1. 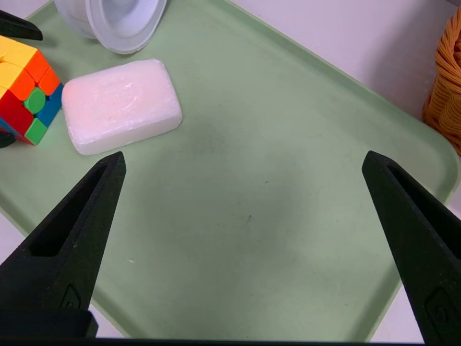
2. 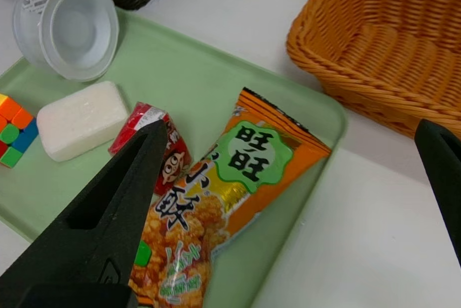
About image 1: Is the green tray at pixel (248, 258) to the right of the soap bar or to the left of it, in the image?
right
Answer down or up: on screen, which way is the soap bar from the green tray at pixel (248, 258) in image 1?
up
